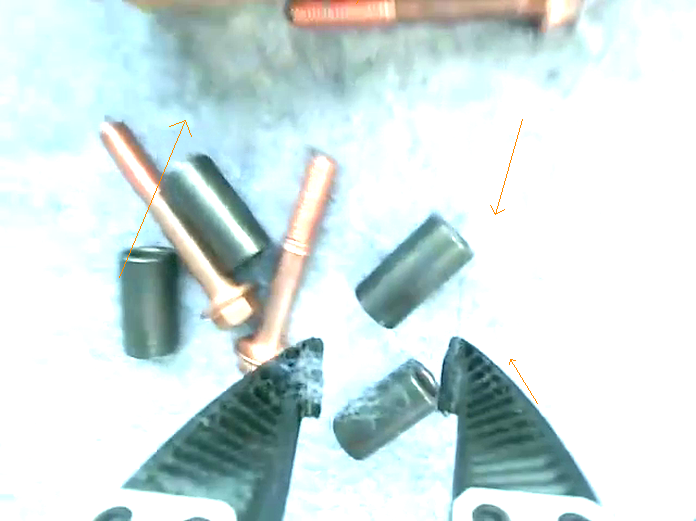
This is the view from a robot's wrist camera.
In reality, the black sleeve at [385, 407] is 17 mm wide.
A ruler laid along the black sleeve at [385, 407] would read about 37 mm.
